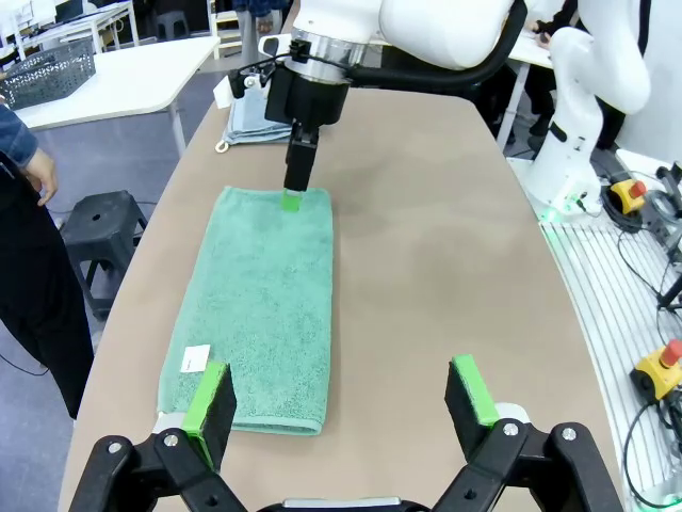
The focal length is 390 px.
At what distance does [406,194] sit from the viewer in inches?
23.06

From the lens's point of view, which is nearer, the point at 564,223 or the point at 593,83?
the point at 593,83

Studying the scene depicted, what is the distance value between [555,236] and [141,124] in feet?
9.056

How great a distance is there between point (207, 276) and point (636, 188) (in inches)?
38.90

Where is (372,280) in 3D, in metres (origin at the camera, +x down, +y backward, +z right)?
(0.021, -0.472, 0.041)

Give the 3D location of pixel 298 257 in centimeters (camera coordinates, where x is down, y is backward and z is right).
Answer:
(-0.7, -48.4, -5.1)

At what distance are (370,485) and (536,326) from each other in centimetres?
27.8

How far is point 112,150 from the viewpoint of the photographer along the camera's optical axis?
7.345ft

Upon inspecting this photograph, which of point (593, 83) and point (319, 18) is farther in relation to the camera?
point (593, 83)

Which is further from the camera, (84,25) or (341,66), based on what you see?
(84,25)

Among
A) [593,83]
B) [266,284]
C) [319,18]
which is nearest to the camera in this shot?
[319,18]

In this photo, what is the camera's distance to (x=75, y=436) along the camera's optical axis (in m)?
0.313

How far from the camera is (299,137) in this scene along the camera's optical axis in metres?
0.424

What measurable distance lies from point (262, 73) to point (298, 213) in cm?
20.2

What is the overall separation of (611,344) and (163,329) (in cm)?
72.6

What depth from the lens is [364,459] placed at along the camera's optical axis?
0.330 m

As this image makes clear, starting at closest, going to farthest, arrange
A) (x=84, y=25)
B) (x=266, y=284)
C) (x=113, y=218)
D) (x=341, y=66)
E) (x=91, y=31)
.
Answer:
(x=341, y=66), (x=266, y=284), (x=113, y=218), (x=84, y=25), (x=91, y=31)

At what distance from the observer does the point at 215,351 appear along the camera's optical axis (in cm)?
38.8

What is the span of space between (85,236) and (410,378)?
1235 mm

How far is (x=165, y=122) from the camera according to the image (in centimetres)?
247.5

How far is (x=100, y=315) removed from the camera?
1398mm

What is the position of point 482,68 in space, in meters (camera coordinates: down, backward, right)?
(-0.199, -0.345, 0.147)

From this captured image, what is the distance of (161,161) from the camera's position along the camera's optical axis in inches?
84.52
